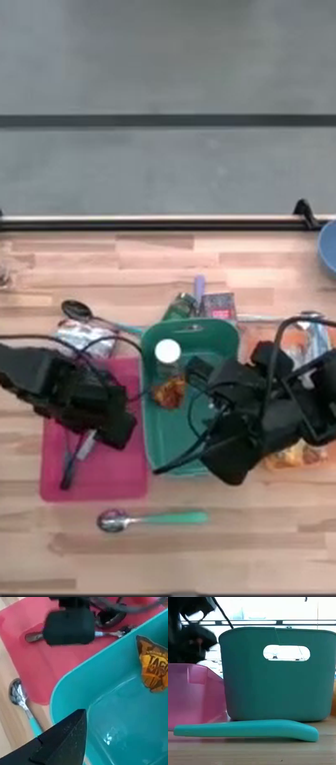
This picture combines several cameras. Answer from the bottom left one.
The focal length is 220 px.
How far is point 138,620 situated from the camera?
408 millimetres

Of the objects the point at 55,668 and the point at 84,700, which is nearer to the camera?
the point at 84,700

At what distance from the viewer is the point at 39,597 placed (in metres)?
0.42

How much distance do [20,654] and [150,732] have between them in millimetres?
283

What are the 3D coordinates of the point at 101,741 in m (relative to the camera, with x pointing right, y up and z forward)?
(0.029, -0.100, 0.360)

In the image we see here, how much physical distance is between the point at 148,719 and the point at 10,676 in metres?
0.27

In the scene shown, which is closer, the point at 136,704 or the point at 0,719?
the point at 136,704

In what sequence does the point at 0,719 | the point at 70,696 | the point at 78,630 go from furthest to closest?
the point at 0,719 > the point at 70,696 > the point at 78,630

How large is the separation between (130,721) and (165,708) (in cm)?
6.3

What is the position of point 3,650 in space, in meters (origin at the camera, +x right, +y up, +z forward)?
(-0.155, 0.059, 0.451)

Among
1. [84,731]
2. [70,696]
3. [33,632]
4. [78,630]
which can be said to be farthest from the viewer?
[33,632]

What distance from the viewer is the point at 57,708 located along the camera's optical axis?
278mm

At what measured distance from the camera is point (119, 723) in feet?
1.19

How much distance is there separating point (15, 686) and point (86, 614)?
217mm

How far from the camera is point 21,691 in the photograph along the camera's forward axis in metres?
0.41

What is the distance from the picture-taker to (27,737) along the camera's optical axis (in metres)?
0.39

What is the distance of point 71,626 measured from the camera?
26.1cm

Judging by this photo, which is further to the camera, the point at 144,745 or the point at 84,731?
the point at 144,745

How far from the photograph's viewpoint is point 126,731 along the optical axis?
35.6cm

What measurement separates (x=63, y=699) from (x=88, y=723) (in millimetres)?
98

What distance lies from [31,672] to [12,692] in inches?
1.93

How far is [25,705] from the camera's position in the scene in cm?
40.2

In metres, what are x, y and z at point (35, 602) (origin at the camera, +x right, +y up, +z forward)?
(-0.089, 0.146, 0.423)
